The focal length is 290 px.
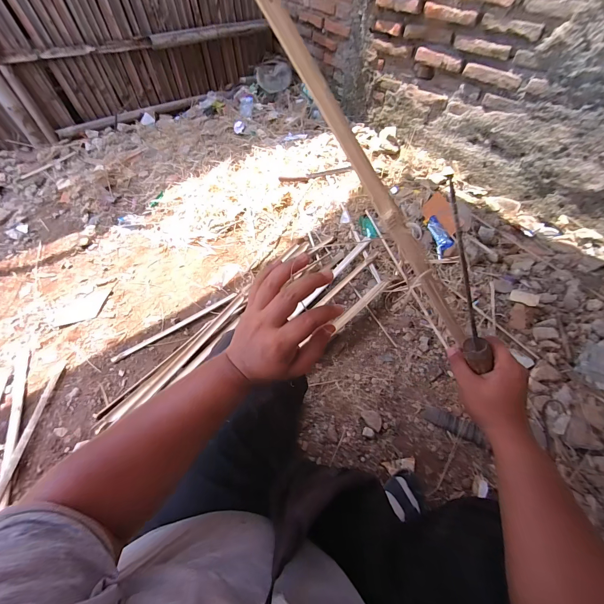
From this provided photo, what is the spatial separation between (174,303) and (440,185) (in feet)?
4.12

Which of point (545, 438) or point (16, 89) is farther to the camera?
point (16, 89)

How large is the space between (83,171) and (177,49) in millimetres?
900

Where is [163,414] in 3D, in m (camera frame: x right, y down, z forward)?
(-0.145, 0.118, 0.306)

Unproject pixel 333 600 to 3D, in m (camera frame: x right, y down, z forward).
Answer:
(0.031, 0.295, 0.286)

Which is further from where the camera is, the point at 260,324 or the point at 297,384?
the point at 297,384

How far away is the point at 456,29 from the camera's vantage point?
1.15 meters

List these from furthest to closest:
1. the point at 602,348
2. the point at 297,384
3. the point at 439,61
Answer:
1. the point at 439,61
2. the point at 602,348
3. the point at 297,384

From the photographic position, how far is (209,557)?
0.28 meters

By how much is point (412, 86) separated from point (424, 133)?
217 millimetres

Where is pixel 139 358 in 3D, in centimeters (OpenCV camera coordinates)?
(-51.2, 17.8, 91.4)

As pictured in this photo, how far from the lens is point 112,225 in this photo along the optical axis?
1270 millimetres

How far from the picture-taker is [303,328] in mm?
295

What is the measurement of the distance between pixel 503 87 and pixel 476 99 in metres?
0.10

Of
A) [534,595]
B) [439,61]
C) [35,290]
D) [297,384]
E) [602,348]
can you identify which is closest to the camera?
[534,595]

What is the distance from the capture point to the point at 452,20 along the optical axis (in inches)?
44.92

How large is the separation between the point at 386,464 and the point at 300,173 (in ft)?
3.92

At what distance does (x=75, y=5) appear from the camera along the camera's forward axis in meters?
1.33

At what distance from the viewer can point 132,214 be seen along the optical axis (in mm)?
1312

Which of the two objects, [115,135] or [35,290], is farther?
[115,135]

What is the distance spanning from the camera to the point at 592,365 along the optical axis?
87.9 centimetres

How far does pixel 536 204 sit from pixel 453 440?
3.562ft

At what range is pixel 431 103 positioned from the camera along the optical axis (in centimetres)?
135.1
